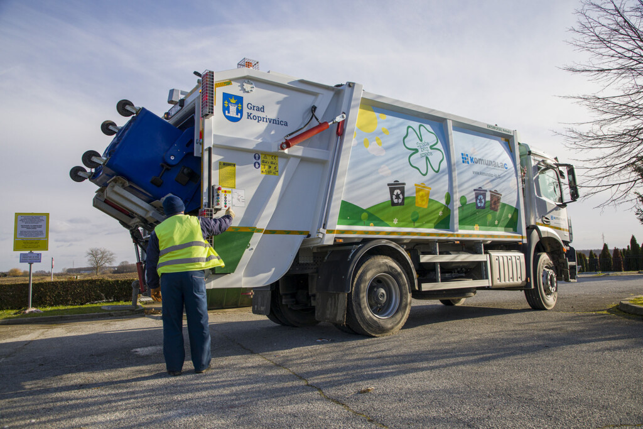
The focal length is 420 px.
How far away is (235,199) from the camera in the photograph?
4.60 metres

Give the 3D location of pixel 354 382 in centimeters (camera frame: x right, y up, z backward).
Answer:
(27, -135, -340)

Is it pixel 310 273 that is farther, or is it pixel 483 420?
pixel 310 273

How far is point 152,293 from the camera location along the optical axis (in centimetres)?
425

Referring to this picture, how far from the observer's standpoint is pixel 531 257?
7.52m

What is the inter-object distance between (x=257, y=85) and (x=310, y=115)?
0.74 metres

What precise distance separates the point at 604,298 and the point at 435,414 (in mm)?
8533

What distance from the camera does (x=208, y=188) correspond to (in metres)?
4.45

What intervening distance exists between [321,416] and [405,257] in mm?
3129

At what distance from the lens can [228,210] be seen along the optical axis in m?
4.48

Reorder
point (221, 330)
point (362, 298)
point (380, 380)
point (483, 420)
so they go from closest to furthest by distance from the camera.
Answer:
point (483, 420) → point (380, 380) → point (362, 298) → point (221, 330)

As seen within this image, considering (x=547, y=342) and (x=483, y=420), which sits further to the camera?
(x=547, y=342)

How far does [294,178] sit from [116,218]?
7.57ft

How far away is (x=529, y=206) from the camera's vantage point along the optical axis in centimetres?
795

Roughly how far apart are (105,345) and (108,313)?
526 centimetres

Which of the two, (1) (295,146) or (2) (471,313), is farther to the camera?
(2) (471,313)

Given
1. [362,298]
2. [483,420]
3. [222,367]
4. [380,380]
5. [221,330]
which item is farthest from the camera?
[221,330]

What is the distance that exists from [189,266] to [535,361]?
11.0 ft

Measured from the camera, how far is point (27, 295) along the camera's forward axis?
41.5 feet

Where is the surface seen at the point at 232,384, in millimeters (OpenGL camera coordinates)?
(-735, -1397, -3461)

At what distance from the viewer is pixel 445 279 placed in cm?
655

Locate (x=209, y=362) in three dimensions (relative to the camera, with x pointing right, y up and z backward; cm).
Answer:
(-106, -140, -397)

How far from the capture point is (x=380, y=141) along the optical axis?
18.5 feet
